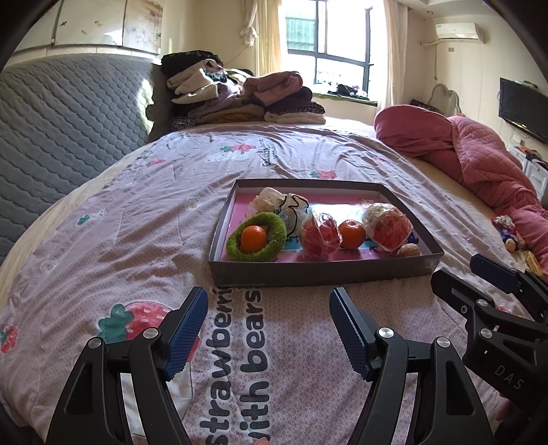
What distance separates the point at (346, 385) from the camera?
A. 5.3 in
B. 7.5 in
A
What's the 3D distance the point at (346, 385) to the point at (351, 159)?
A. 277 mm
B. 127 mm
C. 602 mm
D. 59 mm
C
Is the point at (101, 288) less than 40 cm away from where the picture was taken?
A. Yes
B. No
A
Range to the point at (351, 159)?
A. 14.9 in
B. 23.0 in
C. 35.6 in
B
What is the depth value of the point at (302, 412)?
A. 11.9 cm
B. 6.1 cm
A
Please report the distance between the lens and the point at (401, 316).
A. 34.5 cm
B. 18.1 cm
B
